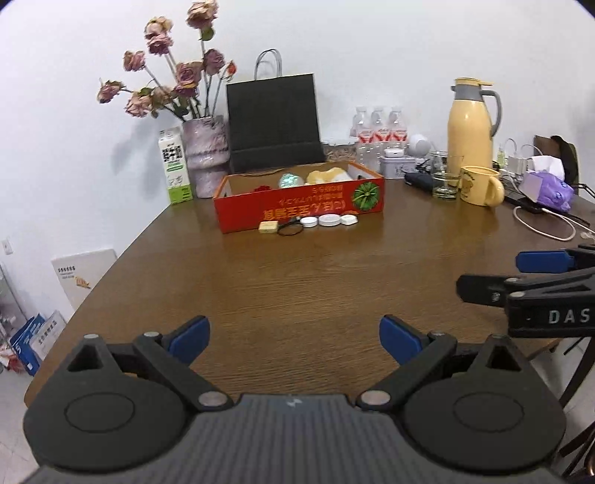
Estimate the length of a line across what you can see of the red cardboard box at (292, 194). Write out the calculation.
Actual size ≈ 32.6 cm
Opposite edges: (214, 205), (384, 182)
Apparent size = √((384 − 214)² + (205 − 182)²) = 172 px
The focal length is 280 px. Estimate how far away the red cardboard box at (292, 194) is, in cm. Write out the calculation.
Distance = focal length × actual size / apparent size = 280 × 32.6 / 172 = 53.1 cm
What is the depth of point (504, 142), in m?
0.86
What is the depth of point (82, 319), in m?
0.31
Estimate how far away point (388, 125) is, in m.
0.82
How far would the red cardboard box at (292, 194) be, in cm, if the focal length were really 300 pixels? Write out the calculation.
Distance = focal length × actual size / apparent size = 300 × 32.6 / 172 = 56.9 cm
